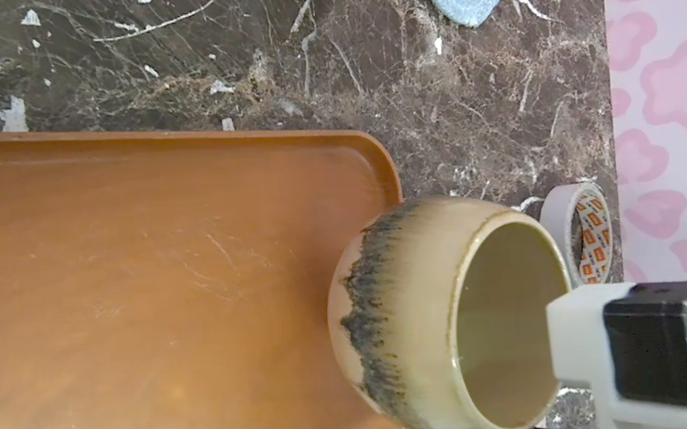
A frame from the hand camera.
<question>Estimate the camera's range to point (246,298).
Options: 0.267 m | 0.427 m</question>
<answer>0.267 m</answer>
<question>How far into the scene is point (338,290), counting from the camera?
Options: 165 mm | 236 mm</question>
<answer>236 mm</answer>
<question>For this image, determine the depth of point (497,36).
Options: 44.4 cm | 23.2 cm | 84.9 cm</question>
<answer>44.4 cm</answer>
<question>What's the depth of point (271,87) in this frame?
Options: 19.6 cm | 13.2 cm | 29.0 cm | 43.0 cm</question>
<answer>29.0 cm</answer>
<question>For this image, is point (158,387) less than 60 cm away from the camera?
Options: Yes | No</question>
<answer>Yes</answer>
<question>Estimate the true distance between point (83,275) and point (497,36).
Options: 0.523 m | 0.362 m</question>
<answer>0.362 m</answer>
